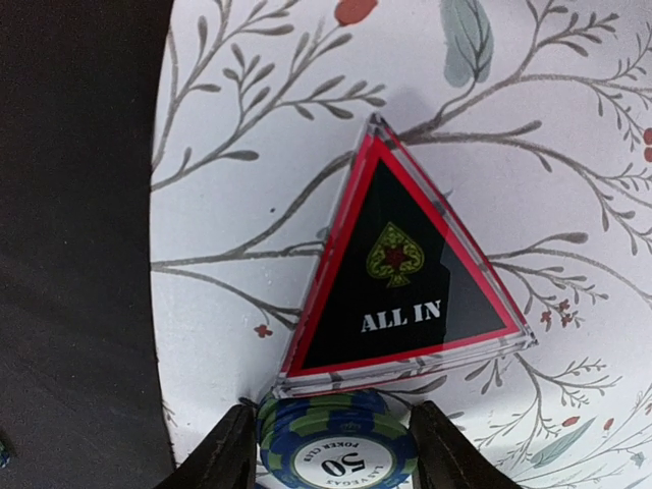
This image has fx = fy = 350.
Query: 0.1 metres: is pixel (367, 193) farther than that from the camera? Yes or no?
Result: no
Query: In terms of depth, which comes first from the camera: pixel (510, 78) or pixel (213, 351)?
Result: pixel (510, 78)
Query: What's the as-the-crow-flies distance from pixel (178, 317) to pixel (139, 358)? A rough figure will do.
Result: 0.02 metres
Query: How far from pixel (213, 351) is pixel (62, 214)? A rough figure will do.
Result: 0.05 metres
Query: Quick one: depth of pixel (405, 316)? A rough figure will do.
Result: 0.08 metres
Query: Looking at this photo, what's the depth of pixel (178, 317)? A rough figure will do.
Result: 0.08 metres
